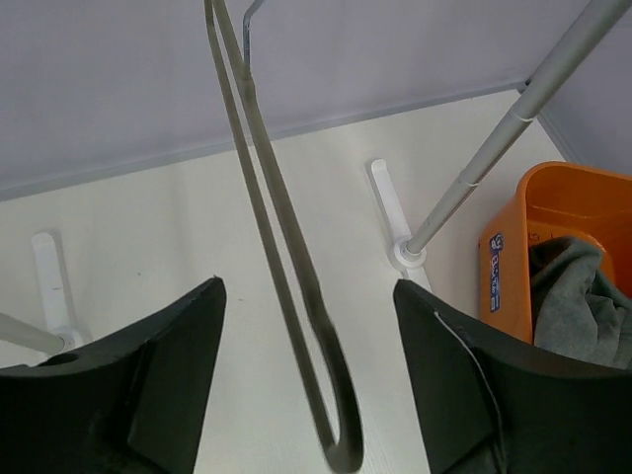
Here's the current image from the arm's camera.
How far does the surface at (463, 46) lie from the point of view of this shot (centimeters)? roughly 70.5cm
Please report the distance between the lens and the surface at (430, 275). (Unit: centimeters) roughly 64.3cm
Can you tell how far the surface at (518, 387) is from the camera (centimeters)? roughly 6.3cm
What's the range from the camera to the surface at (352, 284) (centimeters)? roughly 62.1cm
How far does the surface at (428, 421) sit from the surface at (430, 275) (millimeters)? roughly 553mm
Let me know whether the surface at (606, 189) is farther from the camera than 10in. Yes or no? yes
